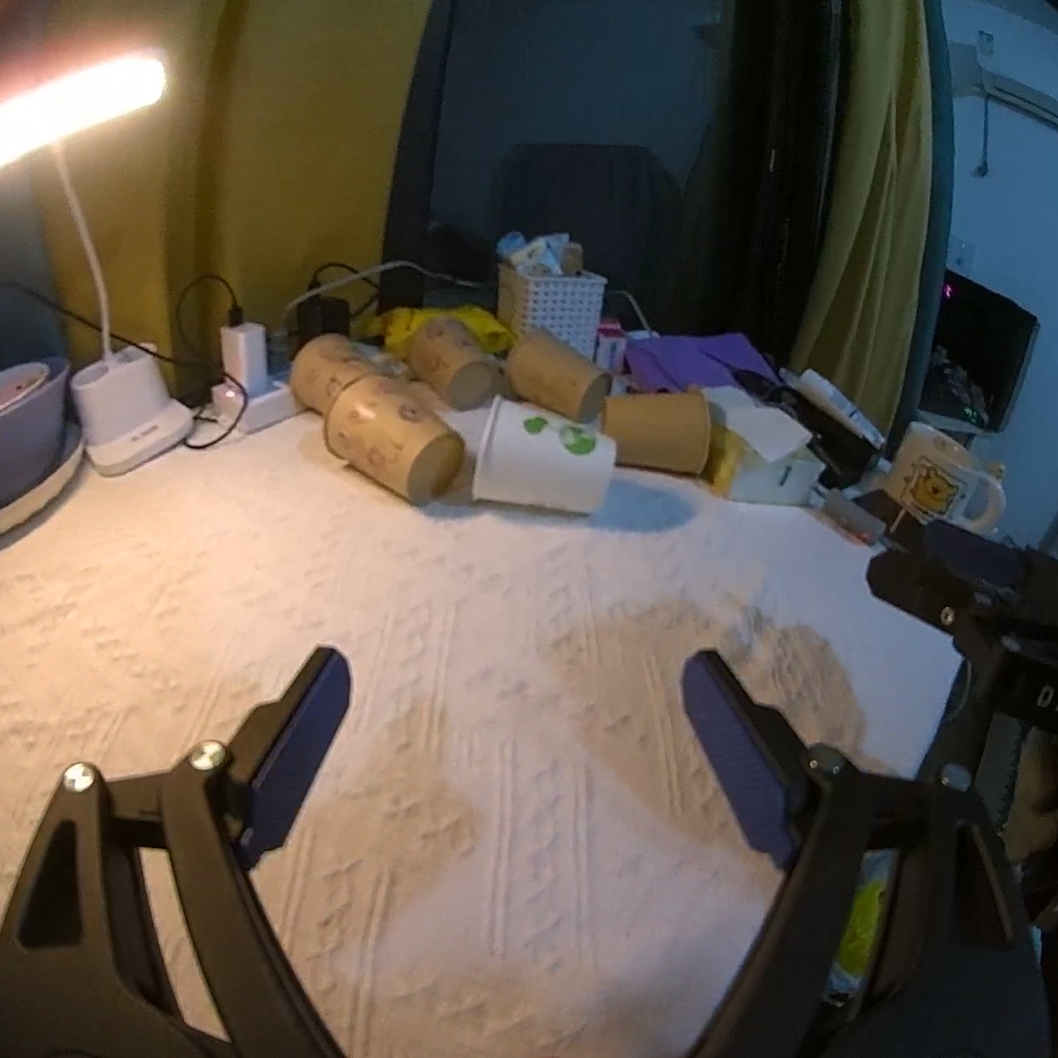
the white paper cup @ <536, 456> estimated length	84 mm
the white paper cup @ <536, 456> vs the white basket closest	the white paper cup
the white paper cup @ <536, 456> span across	60 mm
